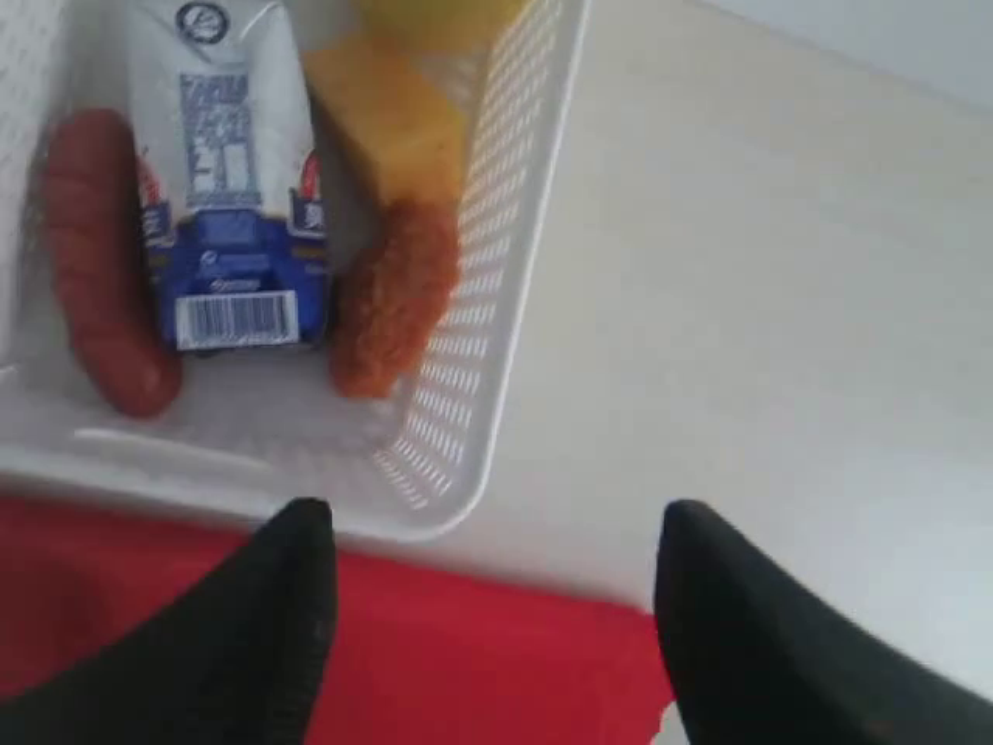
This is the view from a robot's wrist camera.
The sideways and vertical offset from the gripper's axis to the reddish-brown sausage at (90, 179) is 12 cm left and 4 cm up.
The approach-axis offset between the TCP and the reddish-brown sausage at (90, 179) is 12 cm.
